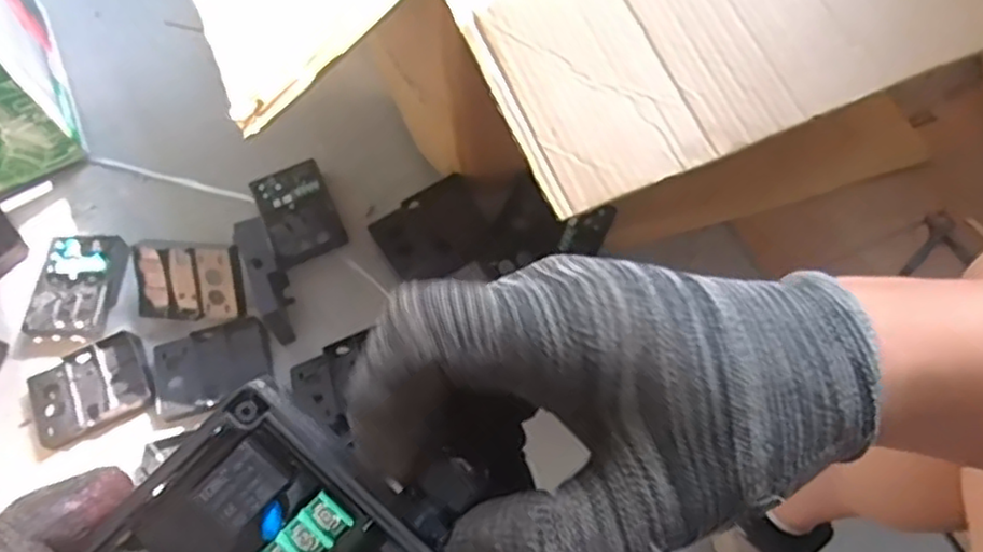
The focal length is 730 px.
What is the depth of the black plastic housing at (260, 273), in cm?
82.9
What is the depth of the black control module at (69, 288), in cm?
86.1
